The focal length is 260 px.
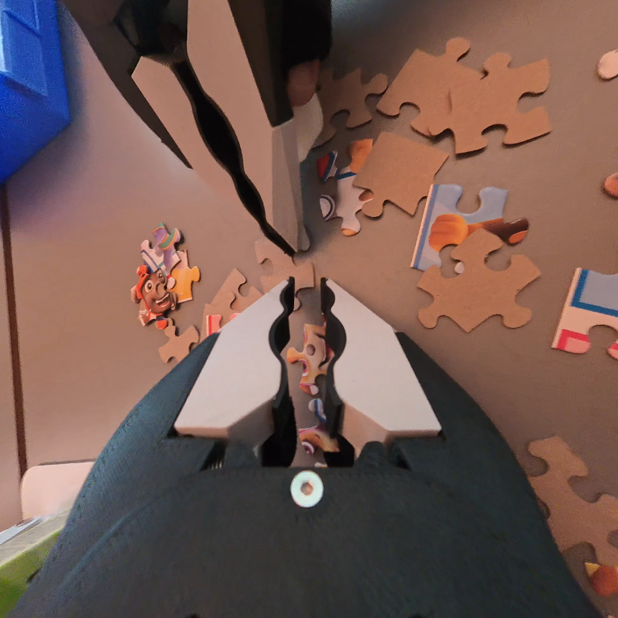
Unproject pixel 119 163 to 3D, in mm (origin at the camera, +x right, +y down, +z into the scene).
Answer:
(-168, -129, 229)

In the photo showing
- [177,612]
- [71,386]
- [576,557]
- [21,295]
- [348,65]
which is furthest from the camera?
[21,295]

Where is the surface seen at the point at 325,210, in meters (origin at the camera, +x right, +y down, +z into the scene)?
(0.010, -0.059, 0.155)

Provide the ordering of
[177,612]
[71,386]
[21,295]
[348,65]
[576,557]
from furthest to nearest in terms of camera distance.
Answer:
[21,295]
[71,386]
[348,65]
[576,557]
[177,612]

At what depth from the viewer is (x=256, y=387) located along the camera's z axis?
2.92 inches

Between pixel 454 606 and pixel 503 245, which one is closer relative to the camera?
pixel 454 606

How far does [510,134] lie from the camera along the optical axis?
0.120 meters

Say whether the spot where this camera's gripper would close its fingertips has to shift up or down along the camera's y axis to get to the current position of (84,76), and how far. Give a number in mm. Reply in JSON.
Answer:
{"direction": "up", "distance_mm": 211}

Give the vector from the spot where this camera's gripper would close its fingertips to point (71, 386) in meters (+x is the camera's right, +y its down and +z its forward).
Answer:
(-0.228, 0.090, 0.097)

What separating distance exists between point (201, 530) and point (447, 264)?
0.138m

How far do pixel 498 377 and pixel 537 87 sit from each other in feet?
0.435

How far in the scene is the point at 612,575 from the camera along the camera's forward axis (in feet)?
0.342

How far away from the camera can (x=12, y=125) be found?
243 mm

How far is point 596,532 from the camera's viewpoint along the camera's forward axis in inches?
4.19

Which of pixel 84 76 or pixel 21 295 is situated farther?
pixel 21 295

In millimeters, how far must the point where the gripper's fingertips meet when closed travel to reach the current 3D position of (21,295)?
347

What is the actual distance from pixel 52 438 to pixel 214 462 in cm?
31.9

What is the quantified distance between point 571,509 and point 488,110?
181 mm

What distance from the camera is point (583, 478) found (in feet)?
0.356

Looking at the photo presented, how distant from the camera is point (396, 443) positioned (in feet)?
0.202

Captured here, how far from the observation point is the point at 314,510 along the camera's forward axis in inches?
1.83

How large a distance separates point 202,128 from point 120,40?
0.041 meters

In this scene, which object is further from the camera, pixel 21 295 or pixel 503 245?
pixel 21 295

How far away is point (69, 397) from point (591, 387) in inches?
14.89

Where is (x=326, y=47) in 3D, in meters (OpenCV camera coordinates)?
(0.008, -0.123, 0.122)

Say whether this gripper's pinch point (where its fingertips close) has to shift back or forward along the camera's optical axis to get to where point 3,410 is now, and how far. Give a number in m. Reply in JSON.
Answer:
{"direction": "forward", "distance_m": 0.144}

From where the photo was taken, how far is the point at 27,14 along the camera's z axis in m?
0.226
